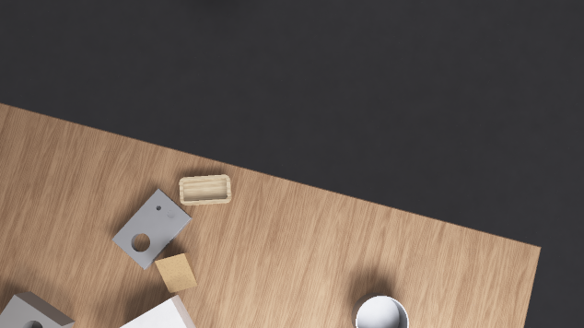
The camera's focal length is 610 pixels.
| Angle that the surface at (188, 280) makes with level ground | 44 degrees |
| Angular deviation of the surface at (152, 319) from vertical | 90 degrees |
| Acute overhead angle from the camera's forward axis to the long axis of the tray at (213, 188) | 83 degrees |
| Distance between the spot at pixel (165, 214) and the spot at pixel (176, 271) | 10 centimeters |
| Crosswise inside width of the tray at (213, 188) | 4 centimeters |
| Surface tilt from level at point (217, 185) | 0 degrees |
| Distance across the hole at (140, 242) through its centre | 3 centimeters |
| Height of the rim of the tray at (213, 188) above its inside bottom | 1 centimeter |
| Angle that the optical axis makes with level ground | 82 degrees |
